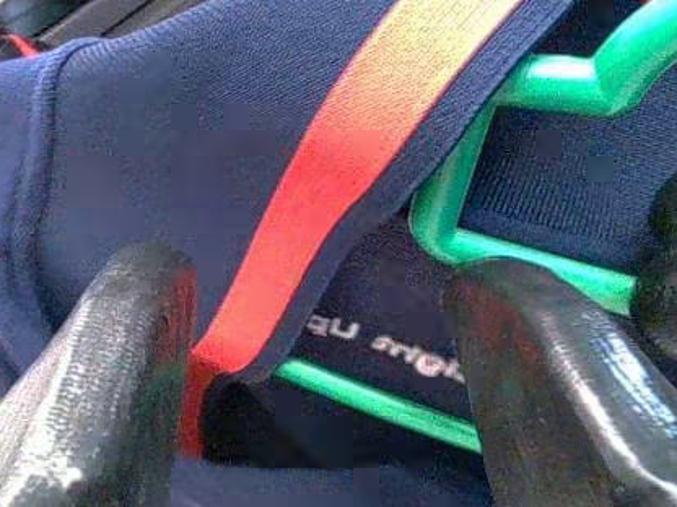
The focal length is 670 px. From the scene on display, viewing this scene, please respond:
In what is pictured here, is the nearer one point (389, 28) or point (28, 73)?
point (389, 28)

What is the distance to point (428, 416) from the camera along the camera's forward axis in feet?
0.492

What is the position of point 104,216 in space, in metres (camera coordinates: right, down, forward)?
(-0.052, -0.008, 0.142)

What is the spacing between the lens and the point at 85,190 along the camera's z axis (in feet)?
0.460

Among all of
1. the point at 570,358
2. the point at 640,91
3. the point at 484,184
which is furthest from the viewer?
the point at 484,184

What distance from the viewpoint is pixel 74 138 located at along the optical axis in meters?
0.135

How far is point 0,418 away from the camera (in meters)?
0.061

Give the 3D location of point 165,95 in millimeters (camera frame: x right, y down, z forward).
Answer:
(-33, -30, 121)

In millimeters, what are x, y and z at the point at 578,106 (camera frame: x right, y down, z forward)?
(35, -22, 100)

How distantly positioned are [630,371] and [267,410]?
0.119 m

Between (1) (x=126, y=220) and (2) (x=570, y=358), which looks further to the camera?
(1) (x=126, y=220)

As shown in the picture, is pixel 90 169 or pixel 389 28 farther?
pixel 90 169

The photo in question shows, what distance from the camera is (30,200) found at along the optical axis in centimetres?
14.5

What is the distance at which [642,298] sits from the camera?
0.111 metres

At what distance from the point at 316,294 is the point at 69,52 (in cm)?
7.2

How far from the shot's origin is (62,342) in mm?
66

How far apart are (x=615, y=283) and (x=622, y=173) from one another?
2.0cm

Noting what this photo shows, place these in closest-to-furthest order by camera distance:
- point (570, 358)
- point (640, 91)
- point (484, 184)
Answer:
point (570, 358), point (640, 91), point (484, 184)

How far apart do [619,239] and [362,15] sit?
0.061 metres

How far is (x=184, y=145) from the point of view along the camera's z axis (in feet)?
0.407

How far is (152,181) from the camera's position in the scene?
131 millimetres

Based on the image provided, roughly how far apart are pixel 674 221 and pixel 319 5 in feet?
0.220
